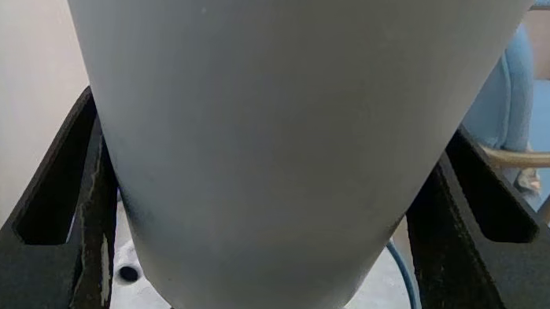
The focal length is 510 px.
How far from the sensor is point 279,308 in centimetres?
10.8

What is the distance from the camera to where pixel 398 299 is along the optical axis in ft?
0.567

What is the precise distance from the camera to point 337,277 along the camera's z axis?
102 millimetres

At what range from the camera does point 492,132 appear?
0.636 meters

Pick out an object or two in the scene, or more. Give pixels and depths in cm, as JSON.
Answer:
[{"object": "cup", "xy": [270, 59], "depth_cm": 5.4}]

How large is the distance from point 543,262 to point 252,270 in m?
0.045

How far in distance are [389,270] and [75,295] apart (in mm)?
132

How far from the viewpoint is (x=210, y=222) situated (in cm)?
8.1

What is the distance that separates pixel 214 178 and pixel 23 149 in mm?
85

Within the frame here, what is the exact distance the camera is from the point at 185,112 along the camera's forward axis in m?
0.062

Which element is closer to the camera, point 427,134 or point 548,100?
point 427,134

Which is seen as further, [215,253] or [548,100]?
[548,100]

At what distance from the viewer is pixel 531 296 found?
0.074m

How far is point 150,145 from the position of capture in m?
0.071

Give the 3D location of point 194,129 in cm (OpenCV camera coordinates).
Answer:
(-1.0, -0.3, 6.4)

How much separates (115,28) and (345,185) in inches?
1.49

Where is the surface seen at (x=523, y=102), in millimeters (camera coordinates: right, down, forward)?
(272, -59, 604)

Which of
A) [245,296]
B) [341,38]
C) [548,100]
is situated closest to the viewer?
[341,38]
